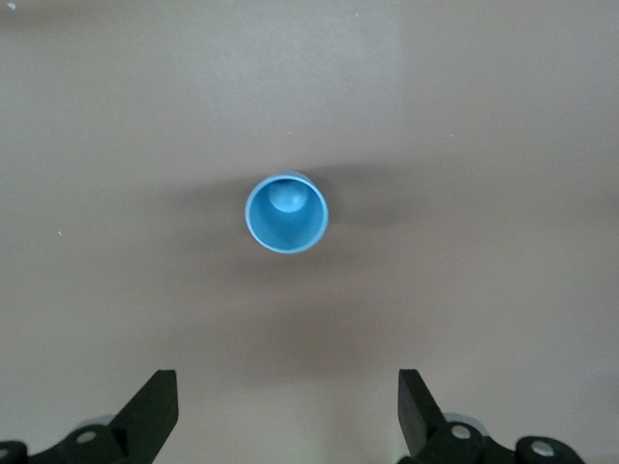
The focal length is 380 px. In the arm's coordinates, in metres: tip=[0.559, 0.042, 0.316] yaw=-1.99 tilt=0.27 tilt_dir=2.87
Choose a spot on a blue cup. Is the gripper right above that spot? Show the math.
Blue cup: at (286, 212)
Spot straight below the gripper: (292, 199)
Gap right in the image ≈ -0.007 m
Gap up in the image ≈ -0.015 m
Image right, in the arm's axes = (cos(yaw), sin(yaw)) = (cos(-1.99), sin(-1.99)) = (-0.407, -0.913)
Image up, in the arm's axes = (-sin(yaw), cos(yaw)) = (0.913, -0.407)
Move = gap right · image right + gap up · image up = -0.007 · (-0.407, -0.913) + (-0.015) · (0.913, -0.407) = (-0.011, 0.012) m
New position = tip + move = (0.559, 0.042) + (-0.011, 0.012) = (0.548, 0.054) m
Distance to move = √((-0.011)² + 0.012²) = 0.016 m
Lined up (within 0.02 m)? 0.016 < 0.02, so yes
